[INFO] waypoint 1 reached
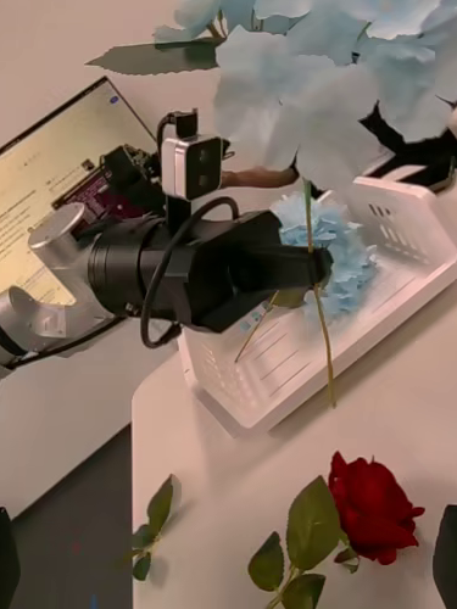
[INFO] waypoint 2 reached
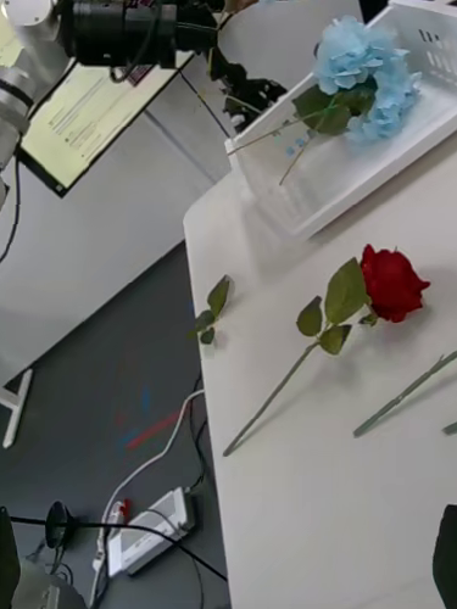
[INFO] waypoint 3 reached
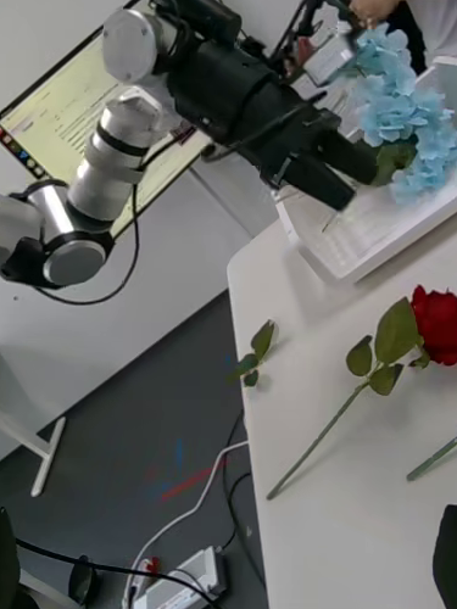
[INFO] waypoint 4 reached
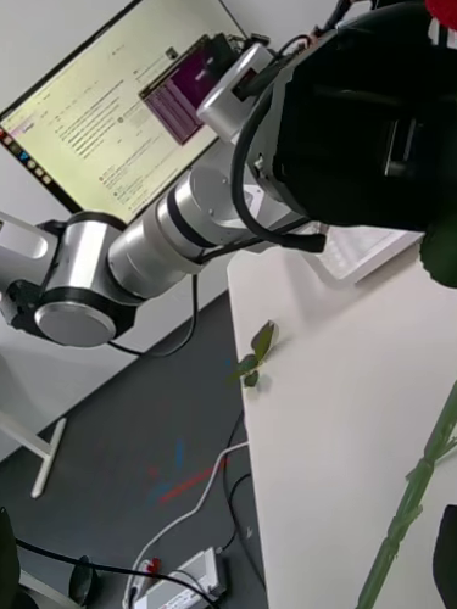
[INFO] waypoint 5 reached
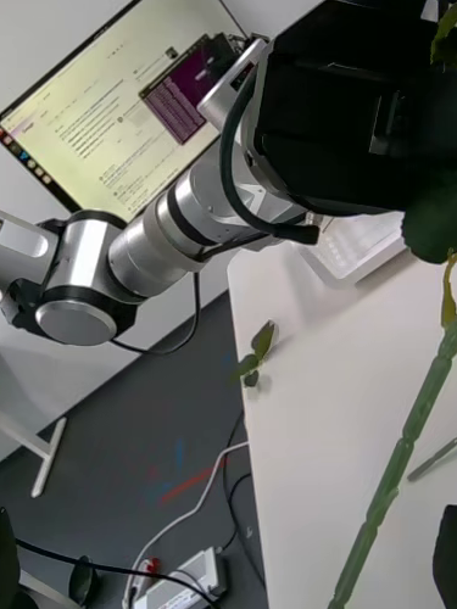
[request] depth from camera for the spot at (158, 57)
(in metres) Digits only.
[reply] 1.97
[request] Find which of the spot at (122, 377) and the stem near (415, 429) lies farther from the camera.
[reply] spot at (122, 377)
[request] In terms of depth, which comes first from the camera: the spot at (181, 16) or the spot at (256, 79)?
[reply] spot at (256, 79)
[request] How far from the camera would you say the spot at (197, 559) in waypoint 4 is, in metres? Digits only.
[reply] 1.53
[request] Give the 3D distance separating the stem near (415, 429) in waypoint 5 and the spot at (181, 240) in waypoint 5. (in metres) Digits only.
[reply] 0.28
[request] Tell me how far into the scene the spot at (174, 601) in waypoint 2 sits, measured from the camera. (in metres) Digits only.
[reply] 1.42
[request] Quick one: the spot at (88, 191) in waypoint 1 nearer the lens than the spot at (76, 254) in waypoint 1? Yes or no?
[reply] no
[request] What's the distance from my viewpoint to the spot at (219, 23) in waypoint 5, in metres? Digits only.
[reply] 2.07
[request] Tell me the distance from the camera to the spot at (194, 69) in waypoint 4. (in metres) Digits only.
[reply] 2.05
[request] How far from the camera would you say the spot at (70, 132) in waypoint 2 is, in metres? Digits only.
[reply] 1.87
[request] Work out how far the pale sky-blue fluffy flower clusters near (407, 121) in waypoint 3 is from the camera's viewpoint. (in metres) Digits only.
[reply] 0.73
